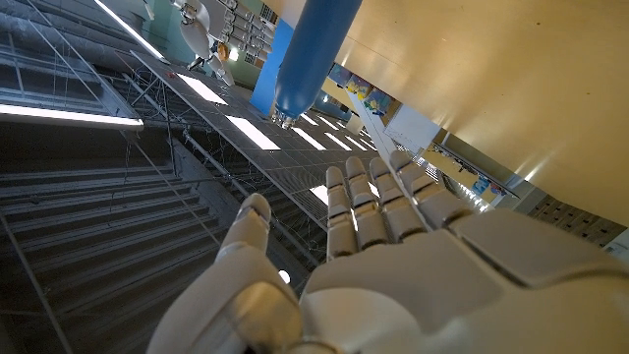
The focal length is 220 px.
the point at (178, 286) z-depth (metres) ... 3.01
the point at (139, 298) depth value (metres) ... 2.71
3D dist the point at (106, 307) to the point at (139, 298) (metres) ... 0.29
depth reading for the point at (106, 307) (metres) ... 2.50
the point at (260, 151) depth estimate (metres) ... 4.24
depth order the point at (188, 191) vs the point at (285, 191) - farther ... point at (188, 191)
